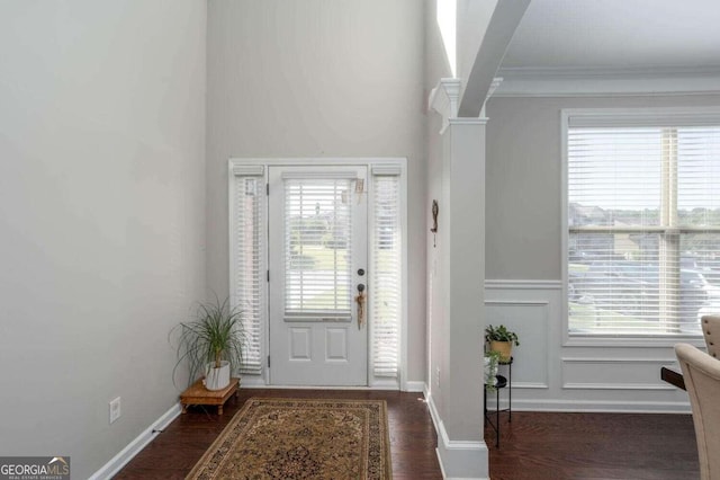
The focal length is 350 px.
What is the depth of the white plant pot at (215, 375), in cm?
290.2
